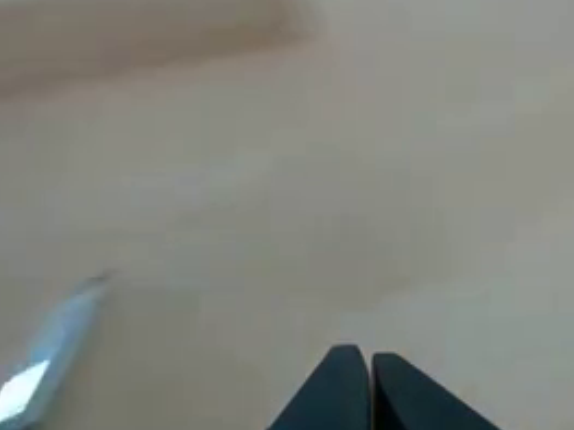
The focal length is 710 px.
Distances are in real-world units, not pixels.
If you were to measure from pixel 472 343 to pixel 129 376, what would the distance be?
0.272 feet

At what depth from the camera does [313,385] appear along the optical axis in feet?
0.29

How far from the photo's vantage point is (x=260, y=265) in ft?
0.54

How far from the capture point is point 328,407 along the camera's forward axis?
0.08 m

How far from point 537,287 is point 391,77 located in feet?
0.22

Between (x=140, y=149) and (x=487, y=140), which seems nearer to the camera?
(x=140, y=149)

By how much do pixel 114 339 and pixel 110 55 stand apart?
2.54 inches

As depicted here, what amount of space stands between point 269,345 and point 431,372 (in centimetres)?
4.1

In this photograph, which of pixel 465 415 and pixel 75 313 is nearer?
pixel 465 415

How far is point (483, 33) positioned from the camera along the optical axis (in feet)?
0.62

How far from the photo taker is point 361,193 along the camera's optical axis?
0.17 m

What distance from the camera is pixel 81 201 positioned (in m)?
0.16

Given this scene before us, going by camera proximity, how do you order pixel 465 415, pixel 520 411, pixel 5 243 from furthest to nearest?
pixel 520 411 → pixel 5 243 → pixel 465 415

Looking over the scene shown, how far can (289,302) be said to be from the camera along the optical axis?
0.539ft

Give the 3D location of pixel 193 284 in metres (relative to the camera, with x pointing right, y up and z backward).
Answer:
(-0.021, -0.016, -0.160)

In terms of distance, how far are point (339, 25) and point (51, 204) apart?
83mm

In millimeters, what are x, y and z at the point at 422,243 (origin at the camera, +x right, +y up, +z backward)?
(34, -7, -175)

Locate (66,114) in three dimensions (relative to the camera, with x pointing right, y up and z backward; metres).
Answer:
(-0.049, 0.022, -0.161)

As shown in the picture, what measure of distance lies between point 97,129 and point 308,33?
5.7cm

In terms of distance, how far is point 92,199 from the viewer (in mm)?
158

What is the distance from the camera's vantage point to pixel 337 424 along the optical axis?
0.253ft

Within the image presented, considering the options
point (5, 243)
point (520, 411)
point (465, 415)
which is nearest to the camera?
point (465, 415)
